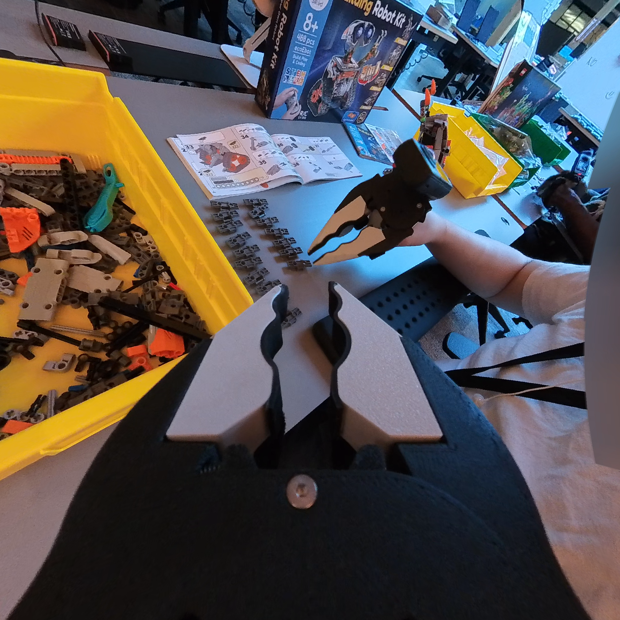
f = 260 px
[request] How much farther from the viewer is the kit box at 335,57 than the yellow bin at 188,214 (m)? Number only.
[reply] 0.281
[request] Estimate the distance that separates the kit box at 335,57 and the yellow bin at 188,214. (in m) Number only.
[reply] 0.518
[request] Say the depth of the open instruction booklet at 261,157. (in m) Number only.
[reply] 0.431
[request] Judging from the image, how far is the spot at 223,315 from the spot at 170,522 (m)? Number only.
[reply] 0.202
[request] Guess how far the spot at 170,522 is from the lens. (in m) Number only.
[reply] 0.046
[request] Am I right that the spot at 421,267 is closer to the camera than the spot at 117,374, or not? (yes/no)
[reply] No
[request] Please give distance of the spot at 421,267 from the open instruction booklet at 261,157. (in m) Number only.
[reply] 0.335
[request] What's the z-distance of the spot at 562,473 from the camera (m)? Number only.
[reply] 0.215
